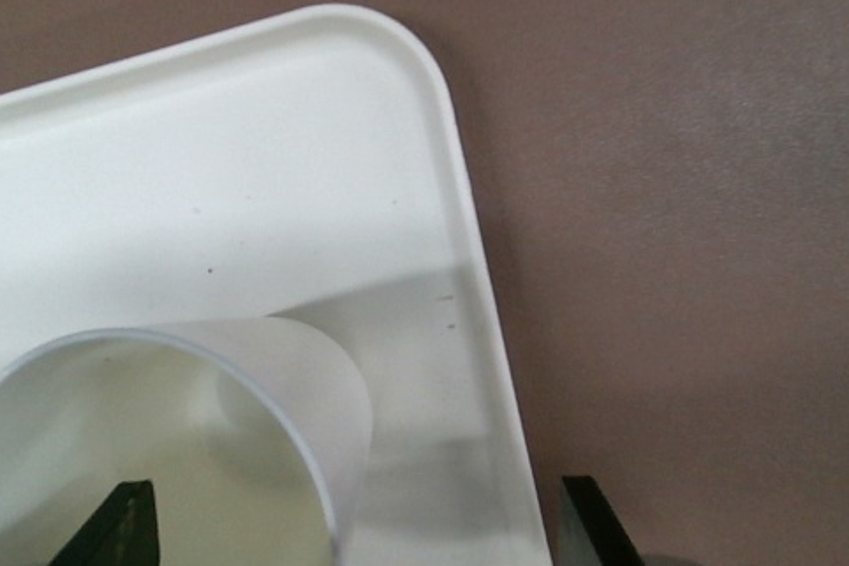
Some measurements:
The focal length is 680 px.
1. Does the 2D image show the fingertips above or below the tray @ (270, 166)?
below
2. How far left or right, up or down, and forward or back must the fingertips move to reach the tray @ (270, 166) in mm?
left by 27 / up by 77 / forward by 44
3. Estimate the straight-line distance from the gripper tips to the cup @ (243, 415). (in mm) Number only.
53
